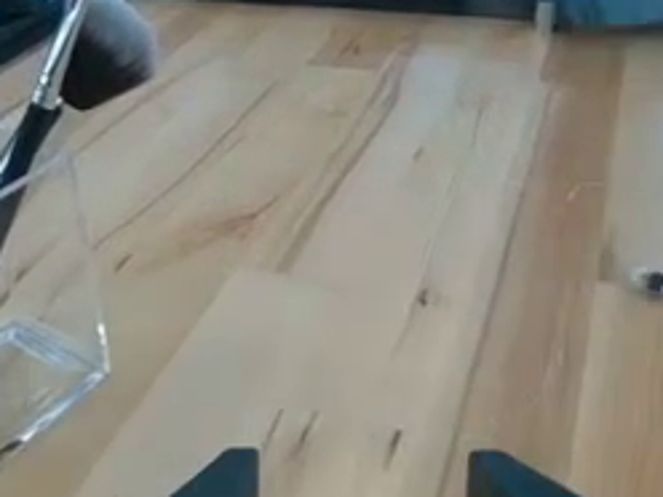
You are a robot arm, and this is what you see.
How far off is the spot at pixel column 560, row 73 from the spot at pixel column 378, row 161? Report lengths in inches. I'd say 5.8in.
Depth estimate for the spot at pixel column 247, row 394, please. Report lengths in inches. The camera is 10.7in from the spot at pixel column 247, row 394.
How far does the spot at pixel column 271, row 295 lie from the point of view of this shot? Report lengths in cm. Estimated at 32.0cm.
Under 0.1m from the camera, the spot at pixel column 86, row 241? Nope
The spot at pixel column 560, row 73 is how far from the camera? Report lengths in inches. The camera is 19.7in from the spot at pixel column 560, row 73.
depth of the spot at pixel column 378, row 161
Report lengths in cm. It's 41.3cm away.
